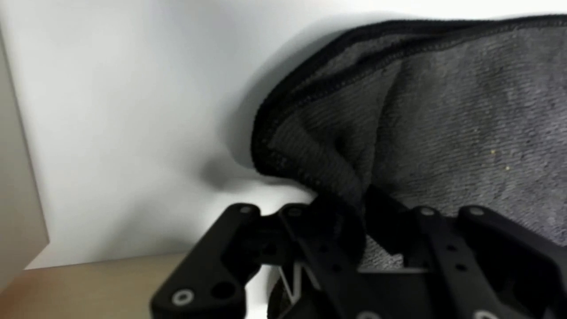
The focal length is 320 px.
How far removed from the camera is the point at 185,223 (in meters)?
0.166

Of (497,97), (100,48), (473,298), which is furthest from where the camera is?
(497,97)

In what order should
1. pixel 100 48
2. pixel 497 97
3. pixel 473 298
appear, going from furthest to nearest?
pixel 497 97 > pixel 100 48 > pixel 473 298

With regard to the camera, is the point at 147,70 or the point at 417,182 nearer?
the point at 147,70

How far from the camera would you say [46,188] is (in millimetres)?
150

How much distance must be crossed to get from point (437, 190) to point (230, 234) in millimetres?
112

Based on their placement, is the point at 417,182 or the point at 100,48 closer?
the point at 100,48

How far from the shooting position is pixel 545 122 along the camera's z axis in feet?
0.545

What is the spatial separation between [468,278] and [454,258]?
0.034ft

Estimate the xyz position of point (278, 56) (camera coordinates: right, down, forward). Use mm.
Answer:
(-3, -48, 150)

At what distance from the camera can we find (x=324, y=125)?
0.148 m

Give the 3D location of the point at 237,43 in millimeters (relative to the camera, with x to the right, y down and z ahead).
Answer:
(-21, -53, 145)

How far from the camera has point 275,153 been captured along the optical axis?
0.477ft

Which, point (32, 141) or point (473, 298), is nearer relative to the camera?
point (473, 298)

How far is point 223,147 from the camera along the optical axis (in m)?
0.158

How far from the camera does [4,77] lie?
0.129 m

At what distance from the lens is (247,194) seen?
166mm

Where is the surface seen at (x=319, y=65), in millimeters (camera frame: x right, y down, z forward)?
(15, -43, 146)

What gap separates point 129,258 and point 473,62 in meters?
0.195

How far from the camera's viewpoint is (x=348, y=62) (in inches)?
5.81

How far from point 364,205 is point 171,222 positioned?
0.313 ft

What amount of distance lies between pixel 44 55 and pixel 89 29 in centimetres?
2.1

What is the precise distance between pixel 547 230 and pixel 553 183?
31 mm
